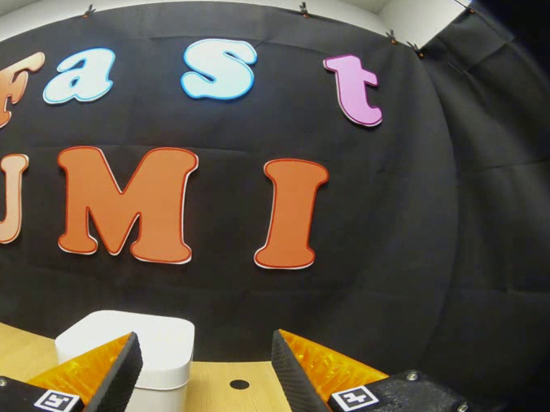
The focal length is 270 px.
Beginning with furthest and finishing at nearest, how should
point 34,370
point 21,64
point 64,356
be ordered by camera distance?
point 21,64 > point 34,370 > point 64,356

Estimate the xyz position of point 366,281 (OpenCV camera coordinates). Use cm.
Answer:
(27.1, 23.0, 68.2)

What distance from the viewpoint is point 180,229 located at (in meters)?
0.56

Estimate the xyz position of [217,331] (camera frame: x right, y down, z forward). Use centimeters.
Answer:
(-13.1, 36.8, 59.1)

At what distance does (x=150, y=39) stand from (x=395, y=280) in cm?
105.6

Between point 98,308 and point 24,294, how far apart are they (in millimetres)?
260

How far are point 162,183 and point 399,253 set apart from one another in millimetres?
684

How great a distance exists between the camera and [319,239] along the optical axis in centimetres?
64.0

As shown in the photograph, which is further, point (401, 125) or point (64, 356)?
point (401, 125)

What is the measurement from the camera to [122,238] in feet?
1.70

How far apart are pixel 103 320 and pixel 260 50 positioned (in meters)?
0.81

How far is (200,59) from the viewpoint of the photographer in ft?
1.84

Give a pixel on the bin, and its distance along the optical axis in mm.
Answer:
(159, 380), 225 mm

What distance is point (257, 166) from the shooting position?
60.1 cm

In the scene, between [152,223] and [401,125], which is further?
[401,125]

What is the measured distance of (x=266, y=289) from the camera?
2.013 feet

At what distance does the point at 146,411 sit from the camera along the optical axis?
21.4cm

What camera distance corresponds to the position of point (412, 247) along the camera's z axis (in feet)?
2.34
